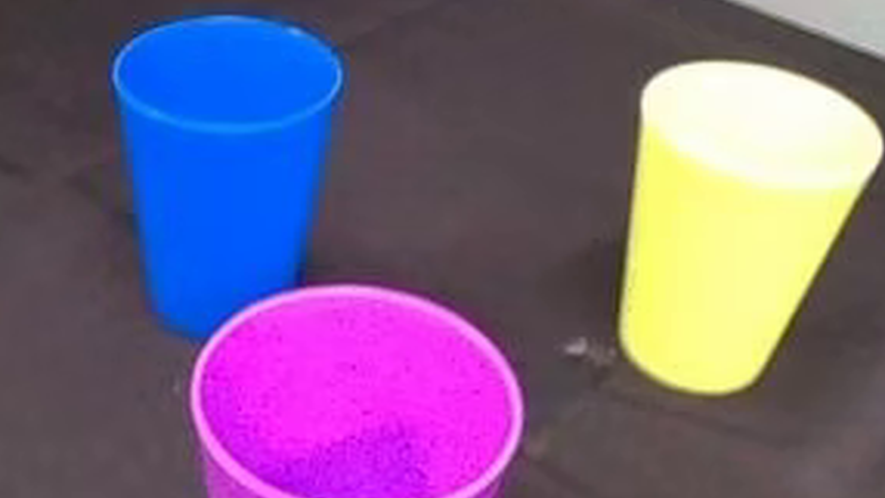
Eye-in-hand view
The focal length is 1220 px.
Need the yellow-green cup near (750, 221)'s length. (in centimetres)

about 9.7cm

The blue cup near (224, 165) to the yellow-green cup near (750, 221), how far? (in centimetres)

about 13.7cm

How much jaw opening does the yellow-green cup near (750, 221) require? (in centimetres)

about 5.5cm

